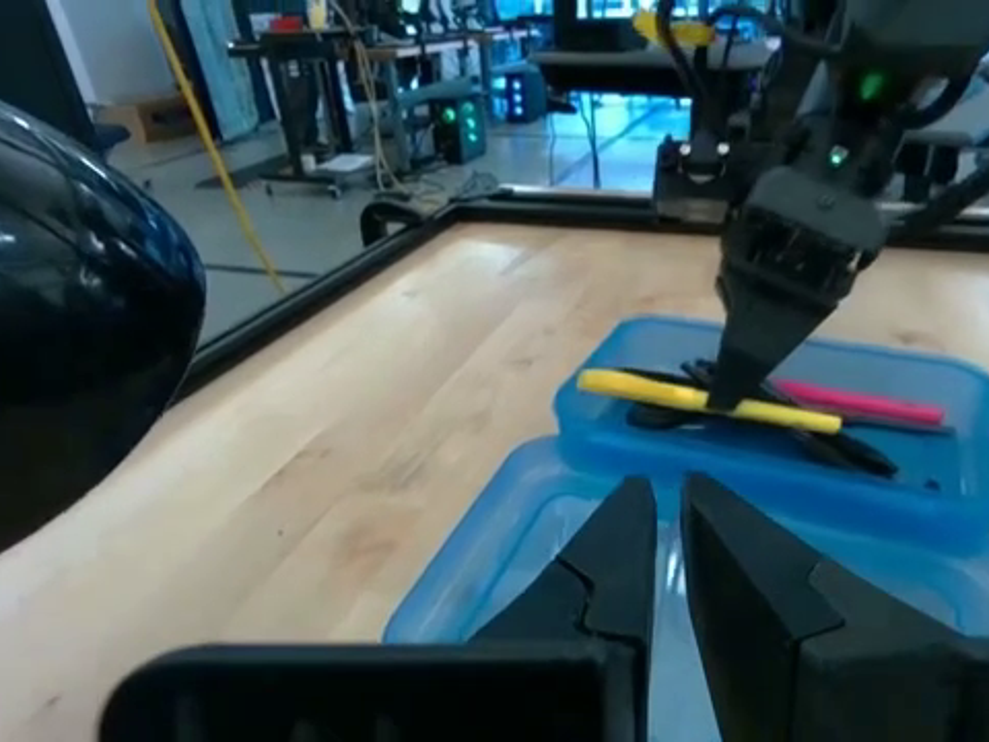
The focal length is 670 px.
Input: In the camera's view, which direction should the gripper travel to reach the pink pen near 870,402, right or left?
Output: right
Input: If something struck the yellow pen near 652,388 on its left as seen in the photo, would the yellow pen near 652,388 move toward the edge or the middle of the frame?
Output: the edge
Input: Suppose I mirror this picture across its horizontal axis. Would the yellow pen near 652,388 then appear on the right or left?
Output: right
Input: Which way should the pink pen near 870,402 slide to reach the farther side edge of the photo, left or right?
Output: left
